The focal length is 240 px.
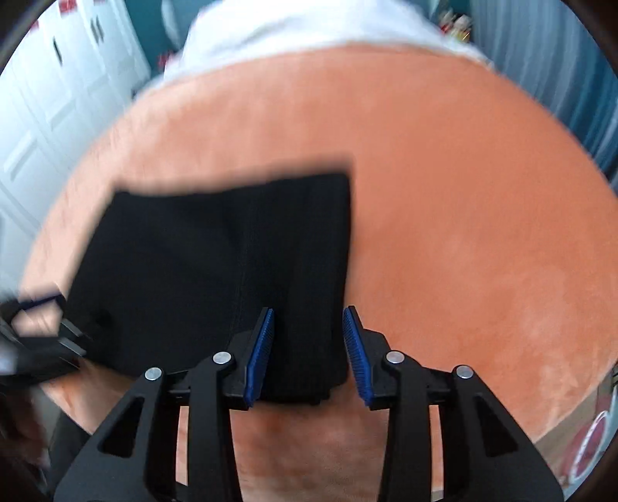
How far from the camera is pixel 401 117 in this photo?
34.7cm

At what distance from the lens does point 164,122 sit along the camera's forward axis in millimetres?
486

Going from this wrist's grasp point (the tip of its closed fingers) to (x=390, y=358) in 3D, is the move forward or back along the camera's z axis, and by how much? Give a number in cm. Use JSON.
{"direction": "back", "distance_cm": 5.2}

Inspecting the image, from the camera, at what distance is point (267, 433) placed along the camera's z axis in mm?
142

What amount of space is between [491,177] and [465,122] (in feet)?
0.562

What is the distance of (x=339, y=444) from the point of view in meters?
0.132

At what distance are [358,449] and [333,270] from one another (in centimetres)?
14.7

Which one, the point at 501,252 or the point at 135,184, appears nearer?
the point at 501,252

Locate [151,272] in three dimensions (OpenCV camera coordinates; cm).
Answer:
(-17.0, 2.4, 21.7)

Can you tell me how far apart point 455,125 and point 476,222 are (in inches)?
9.56

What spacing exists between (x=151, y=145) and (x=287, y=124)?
1.092 ft

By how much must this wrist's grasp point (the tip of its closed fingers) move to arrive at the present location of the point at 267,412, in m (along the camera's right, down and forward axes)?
(-0.032, 0.089, 0.022)

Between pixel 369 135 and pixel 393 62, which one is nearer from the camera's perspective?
pixel 369 135

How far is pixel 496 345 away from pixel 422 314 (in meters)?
0.085

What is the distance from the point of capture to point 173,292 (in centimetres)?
20.4

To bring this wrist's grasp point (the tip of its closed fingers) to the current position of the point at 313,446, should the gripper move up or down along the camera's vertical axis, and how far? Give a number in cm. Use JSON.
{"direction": "down", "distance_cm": 11.1}

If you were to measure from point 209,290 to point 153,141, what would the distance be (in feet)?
1.545

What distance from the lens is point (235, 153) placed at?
33.4cm

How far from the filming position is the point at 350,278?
0.674ft

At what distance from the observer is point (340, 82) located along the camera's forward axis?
457mm

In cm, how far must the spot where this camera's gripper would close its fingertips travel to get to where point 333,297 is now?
5.2

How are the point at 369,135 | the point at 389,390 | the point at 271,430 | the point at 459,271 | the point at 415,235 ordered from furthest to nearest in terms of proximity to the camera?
the point at 369,135, the point at 415,235, the point at 459,271, the point at 271,430, the point at 389,390

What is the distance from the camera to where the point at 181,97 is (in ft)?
1.941

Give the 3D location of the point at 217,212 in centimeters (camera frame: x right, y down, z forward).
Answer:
(-9.9, -4.2, 24.5)

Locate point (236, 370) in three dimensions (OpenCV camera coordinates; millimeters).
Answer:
(-26, 44, 76)

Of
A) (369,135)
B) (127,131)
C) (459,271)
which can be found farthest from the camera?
(127,131)

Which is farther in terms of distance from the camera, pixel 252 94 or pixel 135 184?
pixel 252 94
